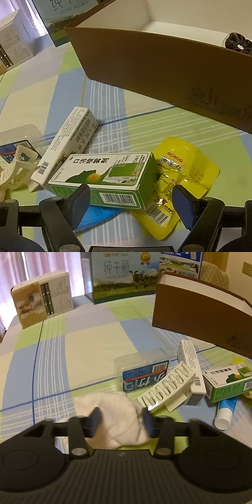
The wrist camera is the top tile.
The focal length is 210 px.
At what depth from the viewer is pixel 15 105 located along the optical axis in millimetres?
429

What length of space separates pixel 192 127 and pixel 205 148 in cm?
3.7

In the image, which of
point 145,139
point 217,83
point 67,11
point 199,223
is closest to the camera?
point 199,223

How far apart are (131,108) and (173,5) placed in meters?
0.285

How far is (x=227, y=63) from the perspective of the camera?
194mm

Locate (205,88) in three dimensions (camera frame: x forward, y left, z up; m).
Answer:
(0.244, -0.098, 0.047)

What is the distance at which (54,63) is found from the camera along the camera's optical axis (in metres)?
0.487

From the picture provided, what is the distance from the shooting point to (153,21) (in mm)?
493

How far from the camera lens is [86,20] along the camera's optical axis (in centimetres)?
34.6

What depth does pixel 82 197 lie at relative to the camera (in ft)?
0.371

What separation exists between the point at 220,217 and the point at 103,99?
30.9 cm

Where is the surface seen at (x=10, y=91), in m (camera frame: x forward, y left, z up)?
(0.477, 0.296, 0.093)

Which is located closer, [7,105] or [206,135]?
[206,135]

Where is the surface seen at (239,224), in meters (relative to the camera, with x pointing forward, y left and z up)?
(0.077, -0.051, -0.044)

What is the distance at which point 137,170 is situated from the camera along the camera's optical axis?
7.94 inches

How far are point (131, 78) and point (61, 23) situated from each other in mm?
321

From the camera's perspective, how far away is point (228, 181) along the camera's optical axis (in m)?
0.222

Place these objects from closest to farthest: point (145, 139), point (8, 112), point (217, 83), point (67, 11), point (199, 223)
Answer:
point (199, 223) → point (217, 83) → point (145, 139) → point (8, 112) → point (67, 11)

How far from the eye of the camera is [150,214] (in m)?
0.212

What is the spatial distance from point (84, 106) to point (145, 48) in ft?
0.525

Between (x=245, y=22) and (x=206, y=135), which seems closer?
(x=206, y=135)

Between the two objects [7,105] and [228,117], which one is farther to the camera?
[7,105]

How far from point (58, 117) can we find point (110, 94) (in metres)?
0.101
